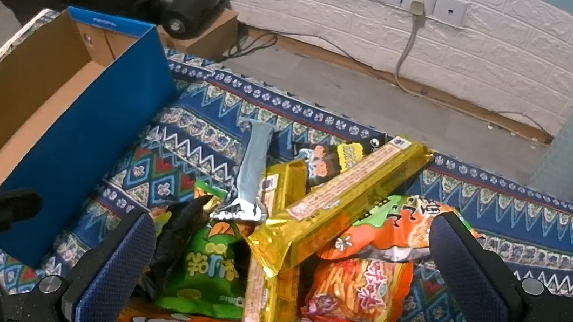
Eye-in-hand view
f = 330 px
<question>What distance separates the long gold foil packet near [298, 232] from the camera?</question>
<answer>239 mm.</answer>
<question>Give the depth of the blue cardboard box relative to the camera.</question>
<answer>Depth: 316 mm.</answer>
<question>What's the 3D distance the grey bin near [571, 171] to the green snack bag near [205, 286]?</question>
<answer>Close to 795 mm.</answer>
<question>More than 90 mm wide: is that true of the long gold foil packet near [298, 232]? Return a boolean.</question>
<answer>false</answer>
